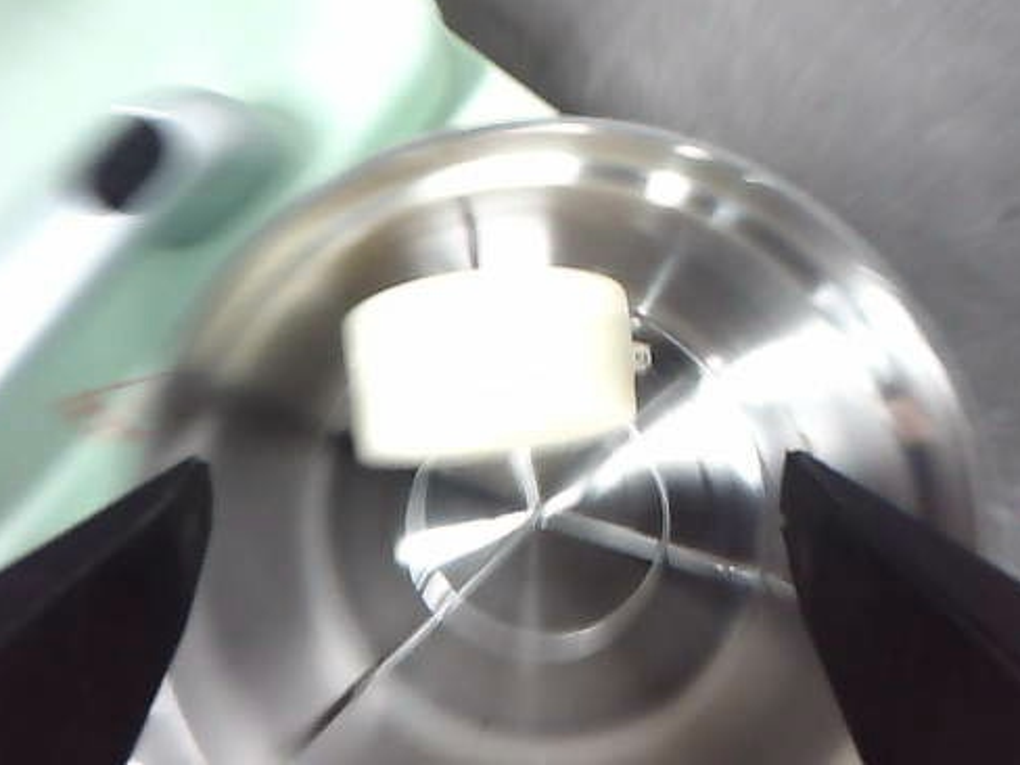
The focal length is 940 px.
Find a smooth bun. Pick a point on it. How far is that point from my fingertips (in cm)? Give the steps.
Where the fingertips would meet: pixel (503, 486), depth ≈ 12.3 cm
Smooth bun: pixel (483, 360), depth ≈ 18.3 cm
Forward = object depth − fingertip depth = 18.3 − 12.3 = 6.0 cm
Right of the fingertips ≈ -0.3 cm
Down from the fingertips ≈ -1.0 cm
Distance = √(forward² + right² + down²) = √(6.0² + (-0.3)² + (-1.0)²) = 6.1 cm
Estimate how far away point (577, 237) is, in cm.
19.0
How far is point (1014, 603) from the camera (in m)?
0.083
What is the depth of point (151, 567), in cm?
10.4
